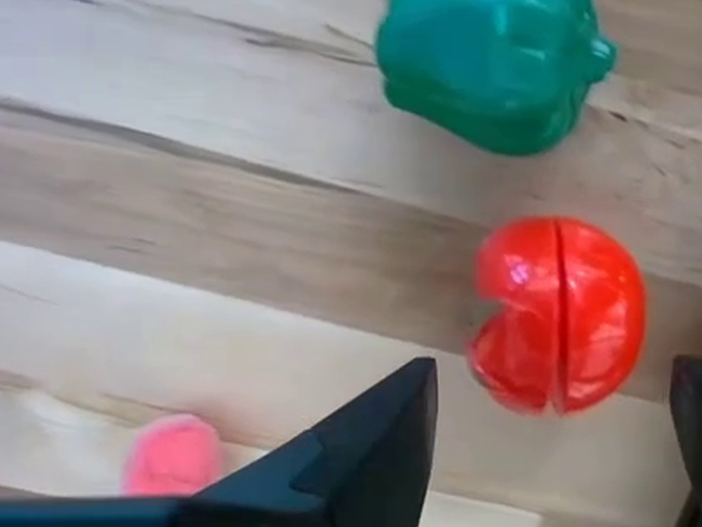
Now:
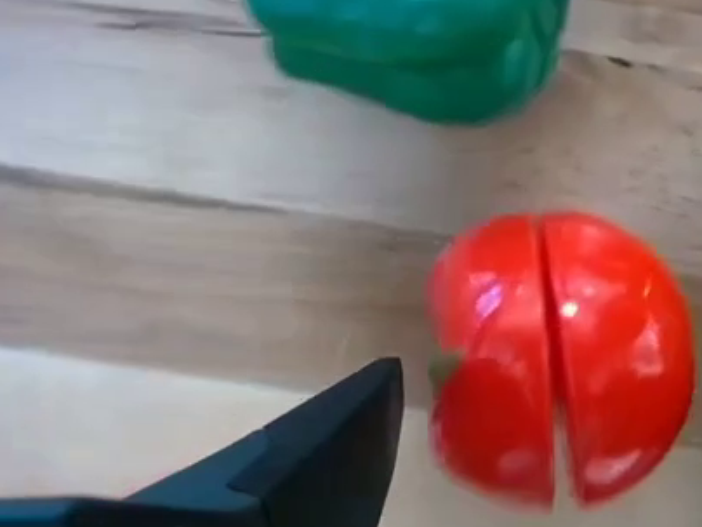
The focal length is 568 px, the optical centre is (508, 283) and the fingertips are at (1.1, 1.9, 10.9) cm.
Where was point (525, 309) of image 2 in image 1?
[542, 283]
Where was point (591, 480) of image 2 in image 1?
[571, 397]
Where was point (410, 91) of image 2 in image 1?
[481, 131]
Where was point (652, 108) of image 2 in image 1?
[638, 152]
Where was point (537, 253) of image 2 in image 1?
[556, 247]
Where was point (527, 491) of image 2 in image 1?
[528, 401]
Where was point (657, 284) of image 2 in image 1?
[629, 275]
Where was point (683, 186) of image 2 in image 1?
[653, 210]
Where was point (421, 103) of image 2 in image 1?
[485, 139]
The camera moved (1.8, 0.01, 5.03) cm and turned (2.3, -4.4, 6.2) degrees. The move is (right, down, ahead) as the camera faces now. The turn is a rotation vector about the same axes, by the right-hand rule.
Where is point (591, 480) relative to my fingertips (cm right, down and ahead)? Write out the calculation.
Same point in image 1: (571, 397)
Lens distortion: small
Corrected for the turn = (571, 397) rotated by (-2.3, 4.4, -6.2) degrees = (630, 412)
Parallax in y = 412 − 480 = -68 px
Pixels from centre = 412 − 283 = 129 px
Depth = (focal length × move down − pixels from centre × move ahead) ÷ parallax = (568 × 0.01 − 129 × 5.03) ÷ (-68) = (5.68 − 648.87) ÷ (-68) = -643.19 ÷ (-68) = 9.5 cm
Right of the camera = (x − centre x) × depth ÷ focal length = (591 − 508) × 9.5 ÷ 568 = 1.4 cm
Down from the camera = (y − centre y) × depth ÷ focal length = (480 − 283) × 9.5 ÷ 568 = 3.3 cm
From the fingertips = (right, down, depth) − fingertips = (1.4, 3.3, 9.5) − (1.1, 1.9, 10.9) = (0.3, 1.4, -1.4) cm
Would the fingertips close on that exact spot? yes
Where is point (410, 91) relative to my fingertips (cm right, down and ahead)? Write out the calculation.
Same point in image 1: (481, 131)
Lens distortion: small
Corrected for the turn = (481, 131) rotated by (-2.3, 4.4, -6.2) degrees = (510, 157)
Parallax in x = 510 − 410 = 100 px
Pixels from centre = 510 − 508 = 2 px
Depth = (focal length × move right − pixels from centre × move ahead) ÷ parallax = (568 × 1.8 − 2 × 5.03) ÷ 100 = (1022.4 − 10.06) ÷ 100 = 1012.34 ÷ 100 = 10.1 cm
Right of the camera = (x − centre x) × depth ÷ focal length = (410 − 508) × 10.1 ÷ 568 = -1.7 cm
Down from the camera = (y − centre y) × depth ÷ focal length = (91 − 283) × 10.1 ÷ 568 = -3.4 cm
From the fingertips = (right, down, depth) − fingertips = (-1.7, -3.4, 10.1) − (1.1, 1.9, 10.9) = (-2.8, -5.3, -0.8) cm
Would the fingertips close on that exact spot? no
